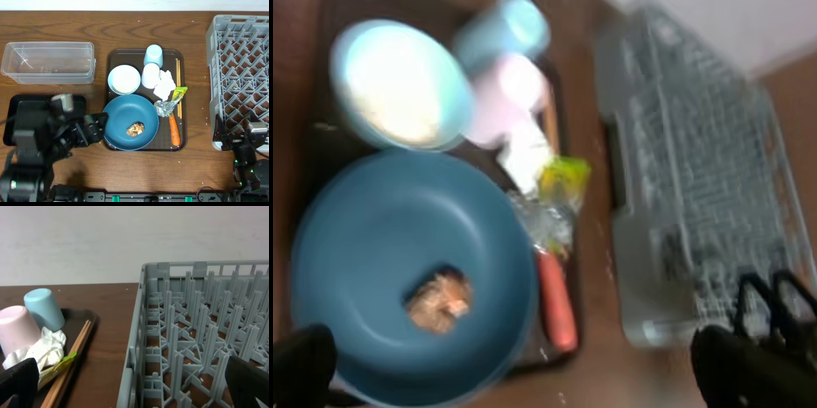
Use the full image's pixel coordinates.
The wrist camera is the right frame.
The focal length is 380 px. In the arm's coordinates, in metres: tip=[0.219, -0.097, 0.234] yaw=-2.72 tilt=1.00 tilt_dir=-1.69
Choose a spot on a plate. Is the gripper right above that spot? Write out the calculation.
Plate: pixel (374, 233)
Spot straight below the gripper: (306, 344)
Error right in the image: about 0.035 m
Error up in the image: about 0.090 m
Image right, in the arm's axes = (cos(yaw), sin(yaw)) = (cos(-2.72), sin(-2.72)) = (-0.912, -0.409)
Image up, in the arm's axes = (-sin(yaw), cos(yaw)) = (0.409, -0.912)
Move = error right * image right + error up * image up = 0.035 * (-0.912, -0.409) + 0.090 * (0.409, -0.912) = (0.005, -0.096) m
Goal = tip + move = (0.219, -0.097) + (0.005, -0.096) = (0.224, -0.193) m
Distance to move = sqrt(0.005^2 + (-0.096)^2) = 0.096 m
Lined up (within 0.02 m)? 0.096 >= 0.02, so no
